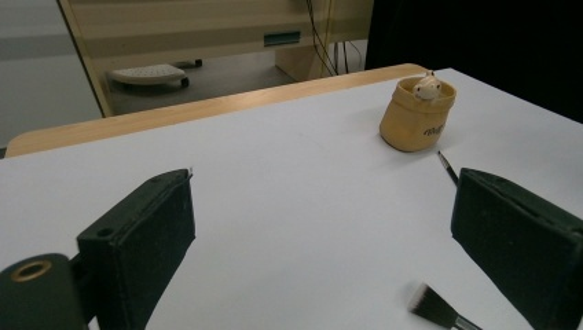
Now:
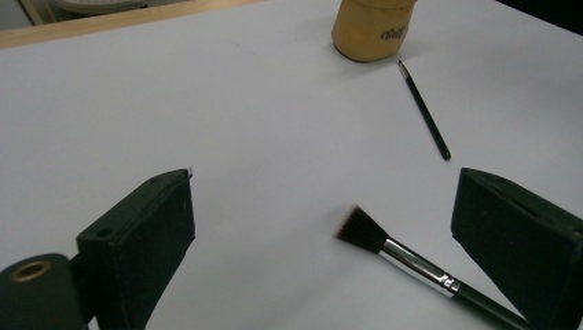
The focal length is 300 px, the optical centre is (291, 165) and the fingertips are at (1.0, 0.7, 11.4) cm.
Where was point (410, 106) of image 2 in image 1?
[450, 188]
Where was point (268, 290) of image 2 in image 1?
out of view
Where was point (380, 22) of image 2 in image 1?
[423, 123]
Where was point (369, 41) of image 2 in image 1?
[414, 136]
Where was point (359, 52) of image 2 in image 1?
[405, 144]
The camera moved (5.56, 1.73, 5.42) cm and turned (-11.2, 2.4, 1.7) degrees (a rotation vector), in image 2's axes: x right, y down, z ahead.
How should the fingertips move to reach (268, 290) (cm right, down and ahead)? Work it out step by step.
Same point in image 1: out of view, so can't triangulate
Depth by eye ≈ 17.1 cm
Right of the camera = (x − centre x) × depth ÷ focal length = (268 − 291) × 17.1 ÷ 300 = -1.3 cm
Down from the camera = (y − centre y) × depth ÷ focal length = (290 − 165) × 17.1 ÷ 300 = 7.1 cm
Offset = (right, down, depth) − fingertips = (-1.3, 7.1, 17.1) − (1.0, 0.7, 11.4) = (-2.3, 6.4, 5.7) cm
Between the fingers? no
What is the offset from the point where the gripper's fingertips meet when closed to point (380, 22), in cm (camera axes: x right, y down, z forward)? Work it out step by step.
Same point in image 1: (423, 123)
Lens distortion: small
With the camera's turn undone = (423, 123) rotated by (11.2, -2.4, -1.7) degrees = (412, 58)
Parallax in y = 58 − 22 = 36 px
Pixels from centre = 58 − 165 = -107 px
Depth = (focal length × move down − pixels from centre × move ahead) ÷ parallax = (300 × 1.73 − (-107) × 5.42) ÷ 36 = (519 − (-579.94)) ÷ 36 = 1098.94 ÷ 36 = 30.5 cm
Right of the camera = (x − centre x) × depth ÷ focal length = (380 − 291) × 30.5 ÷ 300 = 9.0 cm
Down from the camera = (y − centre y) × depth ÷ focal length = (22 − 165) × 30.5 ÷ 300 = -14.5 cm
Offset = (right, down, depth) − fingertips = (9.0, -14.5, 30.5) − (1.0, 0.7, 11.4) = (8.0, -15.2, 19.1) cm
Between the fingers? no
